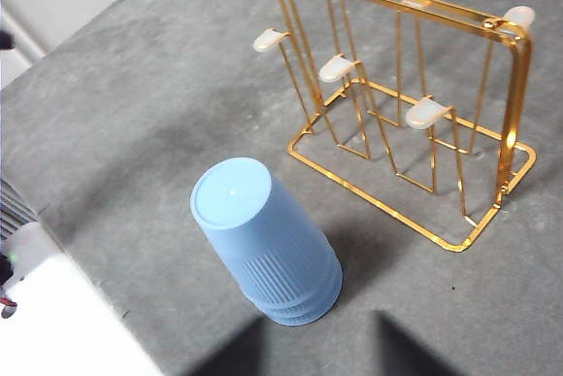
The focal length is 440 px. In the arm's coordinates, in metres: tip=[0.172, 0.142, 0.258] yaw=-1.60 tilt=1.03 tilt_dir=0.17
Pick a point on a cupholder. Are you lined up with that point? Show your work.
Cupholder: at (512, 97)
Where the gripper would land if lowered vertically: below the picture
Gap right in the picture: about 0.100 m
Gap up in the picture: about 0.192 m
Picture right, in the arm's axes = (cos(yaw), sin(yaw)) = (cos(-1.60), sin(-1.60)) = (-0.029, -1.000)
Picture up, in the arm's axes = (-sin(yaw), cos(yaw)) = (1.000, -0.029)
Move = gap right * picture right + gap up * picture up = 0.100 * (-0.029, -1.000) + 0.192 * (1.000, -0.029) = (0.189, -0.106) m
Goal = tip + move = (0.172, 0.142) + (0.189, -0.106) = (0.361, 0.036) m
Length of the move = sqrt(0.189^2 + (-0.106)^2) = 0.217 m
Lined up (within 0.02 m)? 0.217 >= 0.02, so no
